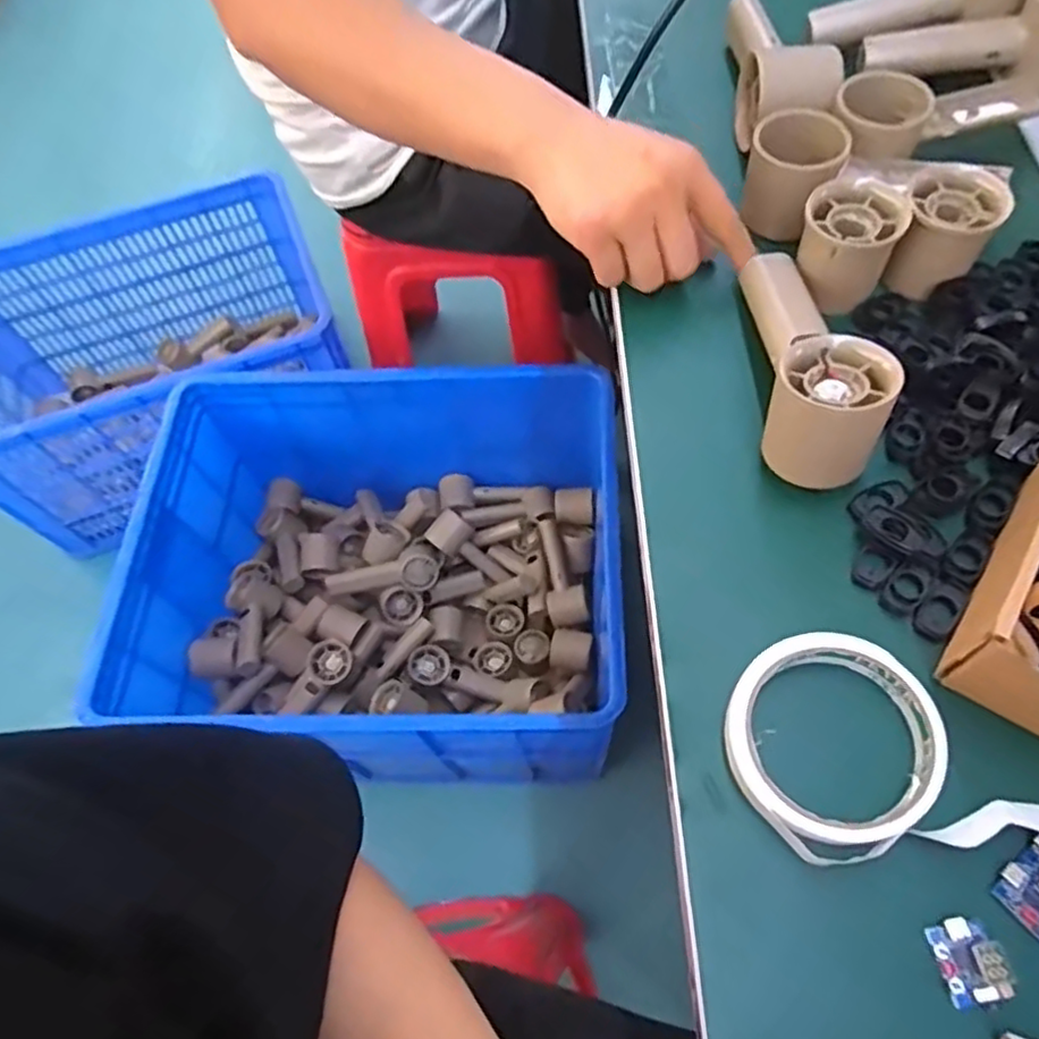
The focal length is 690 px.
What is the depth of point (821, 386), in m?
0.357
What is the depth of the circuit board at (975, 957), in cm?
27.7
